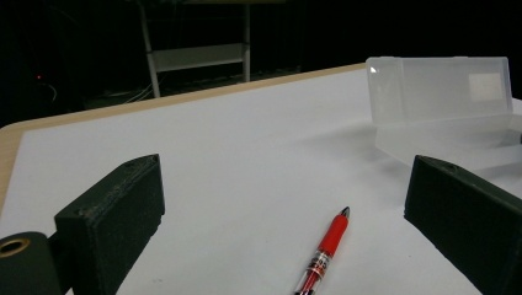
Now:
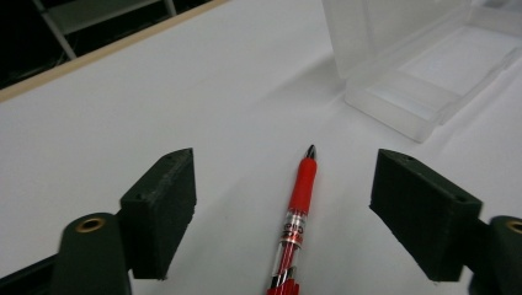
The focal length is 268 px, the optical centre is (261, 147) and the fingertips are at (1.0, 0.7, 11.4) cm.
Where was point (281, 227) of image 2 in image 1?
[309, 260]
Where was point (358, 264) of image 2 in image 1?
out of view
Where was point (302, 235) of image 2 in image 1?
[324, 270]
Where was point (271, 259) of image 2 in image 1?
[296, 281]
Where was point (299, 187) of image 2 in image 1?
[330, 234]
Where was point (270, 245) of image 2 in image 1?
[296, 271]
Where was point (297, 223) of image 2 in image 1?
[323, 259]
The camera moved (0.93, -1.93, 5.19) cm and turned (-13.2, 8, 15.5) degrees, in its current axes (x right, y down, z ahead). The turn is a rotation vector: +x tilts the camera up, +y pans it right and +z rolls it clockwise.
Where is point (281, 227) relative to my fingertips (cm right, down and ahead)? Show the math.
Same point in image 1: (309, 260)
Lens distortion: small
With the camera's turn undone = (309, 260) rotated by (13.2, -8, -15.5) degrees = (288, 181)
Parallax in y = 181 - 227 = -46 px
Pixels from centre = 181 - 147 = 34 px
Depth = (focal length * move down - pixels from centre * move ahead) / parallax = (268 * (-1.93) - 34 * 5.19) / (-46) = (-517.24 - 176.46) / (-46) = -693.7 / (-46) = 15.1 cm
Right of the camera = (x - centre x) * depth / focal length = (281 - 261) * 15.1 / 268 = 1.1 cm
Down from the camera = (y - centre y) * depth / focal length = (227 - 147) * 15.1 / 268 = 4.5 cm
Offset = (right, down, depth) - fingertips = (1.1, 4.5, 15.1) - (1.0, 0.7, 11.4) = (0.1, 3.8, 3.7) cm
Between the fingers? no
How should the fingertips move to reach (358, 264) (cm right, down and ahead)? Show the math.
Same point in image 1: out of view, so can't triangulate
Depth by eye ~ 13.9 cm
Right of the camera = (x - centre x) * depth / focal length = (358 - 261) * 13.9 / 268 = 5.0 cm
Down from the camera = (y - centre y) * depth / focal length = (264 - 147) * 13.9 / 268 = 6.1 cm
Offset = (right, down, depth) - fingertips = (5.0, 6.1, 13.9) - (1.0, 0.7, 11.4) = (4.0, 5.4, 2.5) cm
Between the fingers? no
